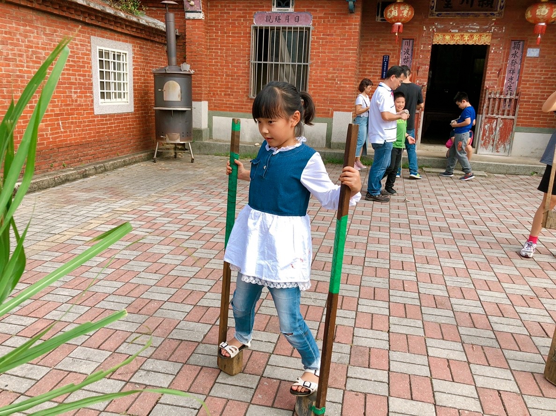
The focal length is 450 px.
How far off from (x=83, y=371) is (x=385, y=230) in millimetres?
3890

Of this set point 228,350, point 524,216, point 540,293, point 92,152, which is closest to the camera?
point 228,350

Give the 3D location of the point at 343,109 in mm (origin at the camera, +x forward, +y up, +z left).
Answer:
(10016, 2201, -1469)

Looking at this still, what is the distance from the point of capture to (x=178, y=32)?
10398 mm

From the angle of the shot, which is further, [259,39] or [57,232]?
[259,39]

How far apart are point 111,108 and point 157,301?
244 inches

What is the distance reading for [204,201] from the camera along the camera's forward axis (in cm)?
648

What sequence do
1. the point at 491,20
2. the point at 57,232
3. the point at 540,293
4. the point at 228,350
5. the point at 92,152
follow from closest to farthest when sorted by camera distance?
the point at 228,350, the point at 540,293, the point at 57,232, the point at 92,152, the point at 491,20

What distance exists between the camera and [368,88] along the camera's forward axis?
8906 mm

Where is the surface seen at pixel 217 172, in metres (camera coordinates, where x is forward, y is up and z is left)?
(8.69, 0.69, 1.17)

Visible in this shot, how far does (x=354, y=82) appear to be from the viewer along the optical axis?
33.4ft

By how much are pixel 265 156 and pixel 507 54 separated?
9691 millimetres

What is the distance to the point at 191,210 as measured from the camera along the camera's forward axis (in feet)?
19.6

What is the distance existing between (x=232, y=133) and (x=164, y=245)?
251cm

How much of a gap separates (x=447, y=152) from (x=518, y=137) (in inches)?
83.6

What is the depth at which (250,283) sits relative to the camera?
233 cm

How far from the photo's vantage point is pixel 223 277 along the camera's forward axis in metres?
2.51

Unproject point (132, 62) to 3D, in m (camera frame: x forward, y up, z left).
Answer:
(9.23, 3.00, 2.99)

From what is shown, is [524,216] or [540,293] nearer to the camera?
[540,293]

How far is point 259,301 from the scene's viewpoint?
11.6ft

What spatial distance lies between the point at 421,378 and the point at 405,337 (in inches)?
18.5

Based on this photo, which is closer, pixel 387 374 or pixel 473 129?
pixel 387 374

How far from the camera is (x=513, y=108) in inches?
396
